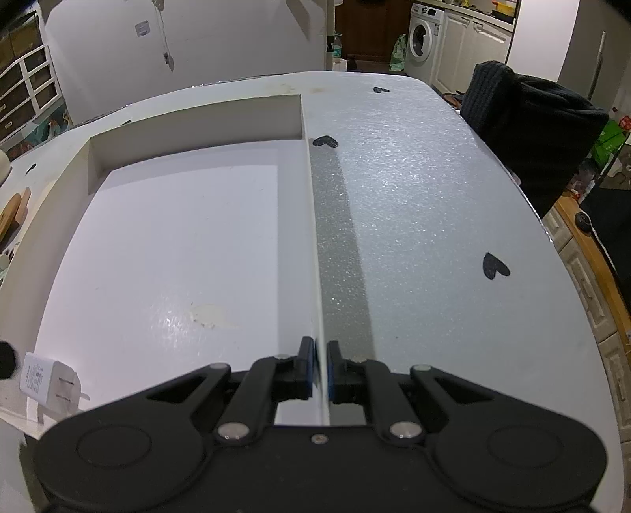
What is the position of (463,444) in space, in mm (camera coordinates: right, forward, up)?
(28, 47, -34)

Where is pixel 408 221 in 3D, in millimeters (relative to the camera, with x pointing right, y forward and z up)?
(71, 234, 43)

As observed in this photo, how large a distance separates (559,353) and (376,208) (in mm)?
195

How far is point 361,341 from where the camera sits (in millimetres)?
178

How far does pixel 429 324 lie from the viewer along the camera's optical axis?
0.603 feet

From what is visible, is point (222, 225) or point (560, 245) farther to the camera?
point (560, 245)

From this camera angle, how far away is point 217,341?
6.86 inches

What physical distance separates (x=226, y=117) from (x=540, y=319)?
0.356m

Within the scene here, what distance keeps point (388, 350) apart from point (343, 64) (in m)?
2.855

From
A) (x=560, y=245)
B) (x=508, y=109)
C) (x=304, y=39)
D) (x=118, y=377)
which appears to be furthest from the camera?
(x=560, y=245)

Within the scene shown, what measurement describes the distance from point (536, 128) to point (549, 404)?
1.418 feet

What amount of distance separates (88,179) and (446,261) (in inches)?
15.69

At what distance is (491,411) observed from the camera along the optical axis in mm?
55

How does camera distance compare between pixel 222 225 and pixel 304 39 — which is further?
pixel 304 39

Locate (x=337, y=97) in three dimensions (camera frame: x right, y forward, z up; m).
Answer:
(0.022, 0.369, 0.254)

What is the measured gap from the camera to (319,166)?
0.273m

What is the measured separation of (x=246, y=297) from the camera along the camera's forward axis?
0.192m

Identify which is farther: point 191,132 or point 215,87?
point 215,87

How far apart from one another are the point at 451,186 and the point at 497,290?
0.118 m

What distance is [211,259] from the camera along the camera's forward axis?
0.209 metres

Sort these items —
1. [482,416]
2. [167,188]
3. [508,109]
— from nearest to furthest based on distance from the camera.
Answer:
[482,416], [167,188], [508,109]

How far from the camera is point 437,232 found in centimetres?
22.8

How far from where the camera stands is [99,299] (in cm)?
18.7
